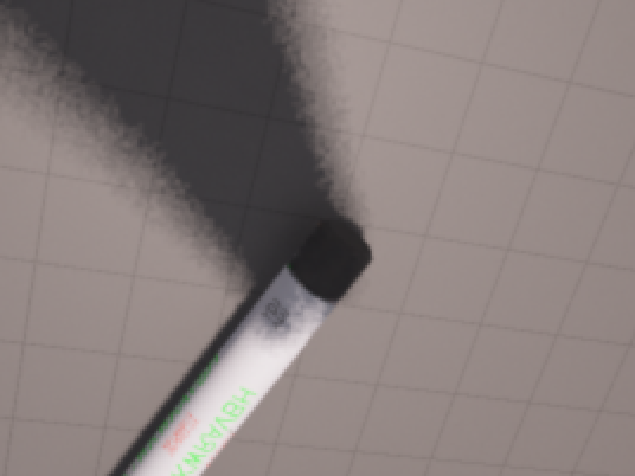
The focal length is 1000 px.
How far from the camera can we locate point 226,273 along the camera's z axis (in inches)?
7.00

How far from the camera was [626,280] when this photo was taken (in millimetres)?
192

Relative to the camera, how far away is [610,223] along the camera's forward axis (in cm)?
18.5

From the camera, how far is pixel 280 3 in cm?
15.7

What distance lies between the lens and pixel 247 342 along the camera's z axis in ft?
0.572

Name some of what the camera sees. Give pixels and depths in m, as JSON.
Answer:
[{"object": "marker", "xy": [209, 413], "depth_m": 0.178}]

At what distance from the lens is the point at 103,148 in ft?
0.538
